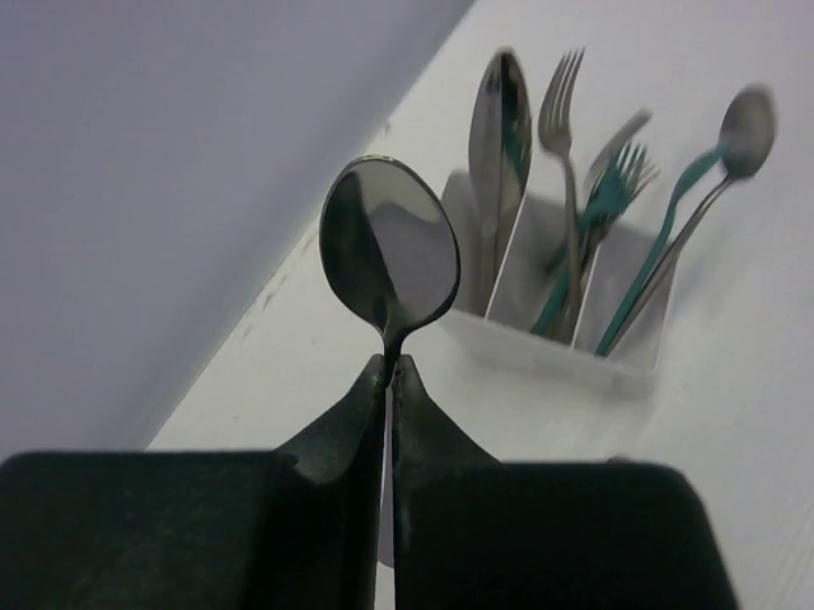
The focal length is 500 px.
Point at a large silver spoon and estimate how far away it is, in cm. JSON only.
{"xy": [501, 117], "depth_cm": 29.2}
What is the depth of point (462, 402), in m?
0.407
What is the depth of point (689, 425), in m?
0.342
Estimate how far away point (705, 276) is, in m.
0.375
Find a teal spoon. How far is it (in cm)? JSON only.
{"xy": [707, 159], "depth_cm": 29.2}
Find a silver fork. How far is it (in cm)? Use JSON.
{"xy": [555, 111], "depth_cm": 29.0}
